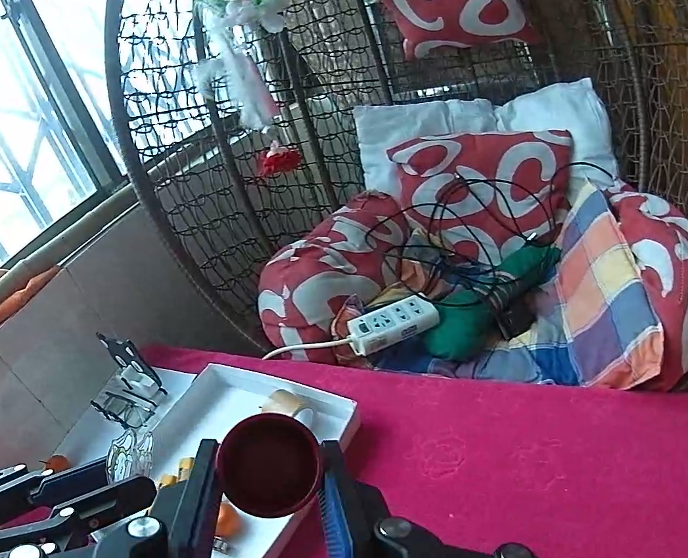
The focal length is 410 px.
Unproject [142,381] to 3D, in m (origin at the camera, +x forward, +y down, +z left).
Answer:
(0.570, 0.159, 0.318)

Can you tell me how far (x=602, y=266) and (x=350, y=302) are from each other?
14.74 inches

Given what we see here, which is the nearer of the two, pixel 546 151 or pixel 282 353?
pixel 282 353

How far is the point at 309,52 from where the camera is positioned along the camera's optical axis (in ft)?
2.661

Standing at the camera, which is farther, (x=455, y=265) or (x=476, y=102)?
(x=476, y=102)

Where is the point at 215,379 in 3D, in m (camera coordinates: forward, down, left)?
(0.564, 0.147, 0.189)

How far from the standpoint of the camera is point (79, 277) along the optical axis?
0.611 metres

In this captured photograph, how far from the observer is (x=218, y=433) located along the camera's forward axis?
497 millimetres

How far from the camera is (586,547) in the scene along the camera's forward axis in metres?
0.261

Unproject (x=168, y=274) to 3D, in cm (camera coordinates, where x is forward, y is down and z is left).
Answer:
(79.2, -1.6, 36.3)

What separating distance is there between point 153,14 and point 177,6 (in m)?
0.057

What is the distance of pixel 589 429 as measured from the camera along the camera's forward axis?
0.359 m

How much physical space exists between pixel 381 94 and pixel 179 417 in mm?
812

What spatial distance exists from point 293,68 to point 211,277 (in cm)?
50.2

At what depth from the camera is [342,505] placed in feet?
0.258

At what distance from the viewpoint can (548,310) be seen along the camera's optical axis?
0.570m

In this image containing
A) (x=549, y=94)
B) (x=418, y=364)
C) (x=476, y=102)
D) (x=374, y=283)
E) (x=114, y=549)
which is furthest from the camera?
(x=476, y=102)

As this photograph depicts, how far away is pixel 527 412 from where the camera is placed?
0.406m

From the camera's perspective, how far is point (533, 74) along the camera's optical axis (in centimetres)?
77.3

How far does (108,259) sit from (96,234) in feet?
0.197

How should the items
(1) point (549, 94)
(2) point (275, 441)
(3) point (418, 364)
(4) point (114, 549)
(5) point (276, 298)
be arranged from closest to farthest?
1. (4) point (114, 549)
2. (2) point (275, 441)
3. (3) point (418, 364)
4. (5) point (276, 298)
5. (1) point (549, 94)

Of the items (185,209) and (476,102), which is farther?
(476,102)

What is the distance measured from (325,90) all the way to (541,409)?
78.7cm
